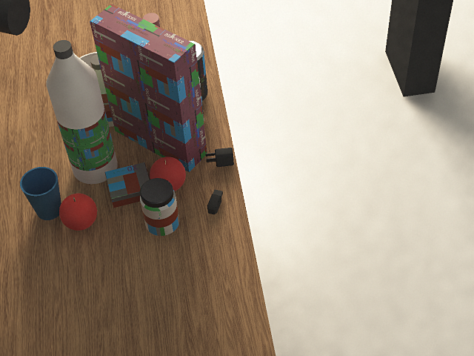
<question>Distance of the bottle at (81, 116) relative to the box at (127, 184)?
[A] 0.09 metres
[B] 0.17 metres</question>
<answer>B</answer>
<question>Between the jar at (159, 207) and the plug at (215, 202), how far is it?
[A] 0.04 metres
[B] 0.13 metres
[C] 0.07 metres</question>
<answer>B</answer>
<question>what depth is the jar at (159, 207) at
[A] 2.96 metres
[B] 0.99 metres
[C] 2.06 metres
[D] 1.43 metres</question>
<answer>D</answer>
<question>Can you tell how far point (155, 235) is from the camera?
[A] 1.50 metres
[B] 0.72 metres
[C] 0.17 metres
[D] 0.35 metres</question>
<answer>A</answer>
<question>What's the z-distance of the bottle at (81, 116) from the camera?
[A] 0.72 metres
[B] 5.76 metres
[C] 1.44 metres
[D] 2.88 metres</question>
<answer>C</answer>
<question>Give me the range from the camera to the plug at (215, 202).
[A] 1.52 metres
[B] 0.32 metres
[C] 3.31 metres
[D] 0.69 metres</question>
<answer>A</answer>
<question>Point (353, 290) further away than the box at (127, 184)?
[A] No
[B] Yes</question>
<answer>B</answer>
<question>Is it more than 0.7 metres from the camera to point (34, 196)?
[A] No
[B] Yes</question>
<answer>B</answer>
